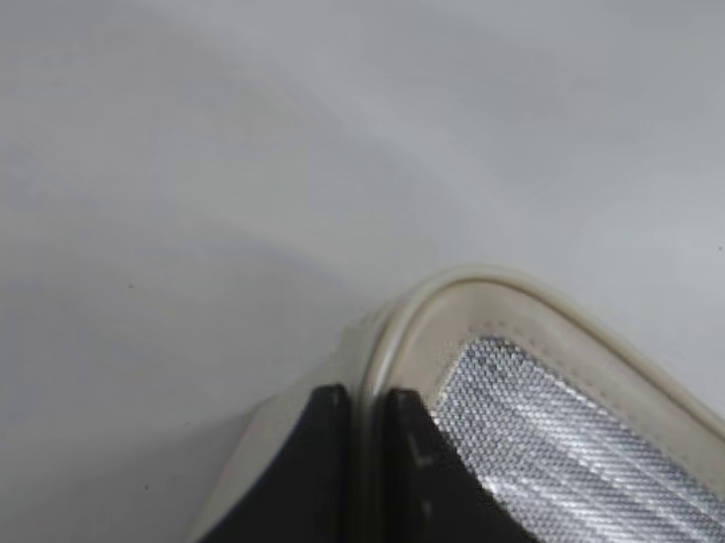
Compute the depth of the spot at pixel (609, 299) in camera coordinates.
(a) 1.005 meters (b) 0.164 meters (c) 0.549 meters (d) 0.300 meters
d

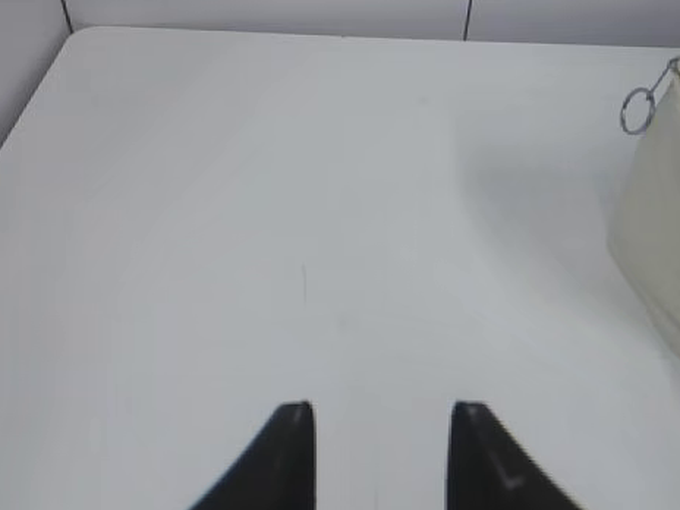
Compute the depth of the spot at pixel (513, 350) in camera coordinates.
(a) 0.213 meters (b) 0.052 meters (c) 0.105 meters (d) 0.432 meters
d

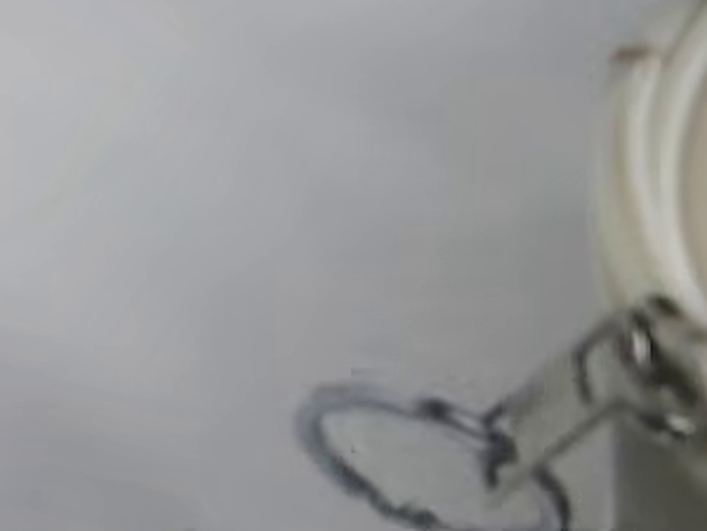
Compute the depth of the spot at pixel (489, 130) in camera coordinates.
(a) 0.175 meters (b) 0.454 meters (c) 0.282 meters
c

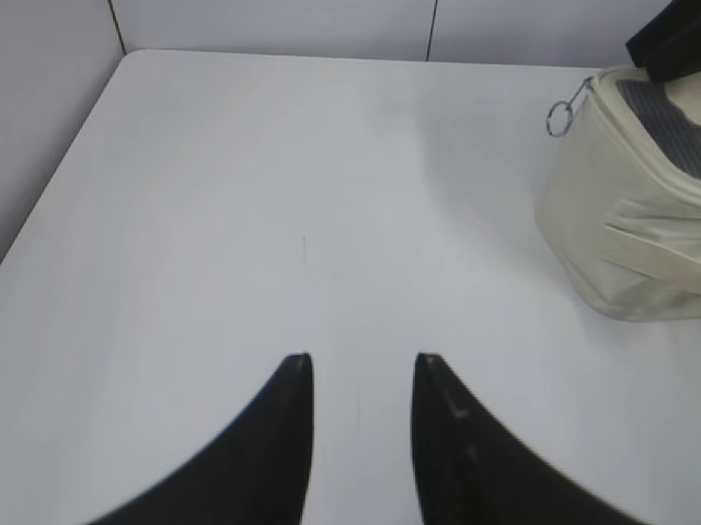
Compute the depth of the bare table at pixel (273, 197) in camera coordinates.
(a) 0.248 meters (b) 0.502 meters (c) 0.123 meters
b

